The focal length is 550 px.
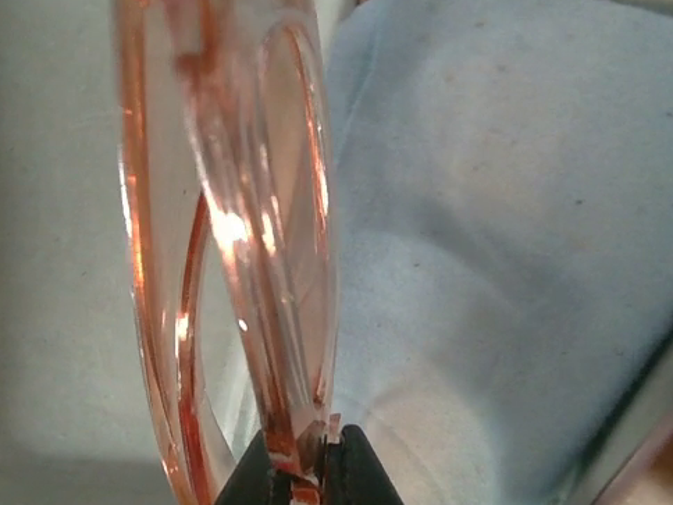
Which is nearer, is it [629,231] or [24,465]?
[629,231]

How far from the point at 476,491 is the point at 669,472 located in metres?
0.036

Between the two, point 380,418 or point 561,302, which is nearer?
point 561,302

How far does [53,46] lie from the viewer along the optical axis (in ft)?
0.313

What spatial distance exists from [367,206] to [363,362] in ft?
0.118

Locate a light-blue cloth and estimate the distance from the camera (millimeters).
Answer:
(524, 237), 93 millimeters

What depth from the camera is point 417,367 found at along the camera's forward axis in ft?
0.373

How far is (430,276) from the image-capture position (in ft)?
0.354

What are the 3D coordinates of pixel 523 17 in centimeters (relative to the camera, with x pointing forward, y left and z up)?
(8.8, -2.9, 3.7)

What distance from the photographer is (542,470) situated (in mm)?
98

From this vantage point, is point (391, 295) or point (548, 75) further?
point (391, 295)

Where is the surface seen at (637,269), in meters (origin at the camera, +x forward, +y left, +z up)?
(0.082, -0.044, -0.002)

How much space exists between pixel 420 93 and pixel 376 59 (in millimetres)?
11

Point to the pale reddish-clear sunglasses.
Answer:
(231, 207)

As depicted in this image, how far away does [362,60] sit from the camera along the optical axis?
103 millimetres

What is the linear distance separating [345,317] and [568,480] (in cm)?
5.4

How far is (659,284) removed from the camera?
8.0cm

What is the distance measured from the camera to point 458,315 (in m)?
0.105

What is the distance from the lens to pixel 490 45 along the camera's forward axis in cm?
9.2
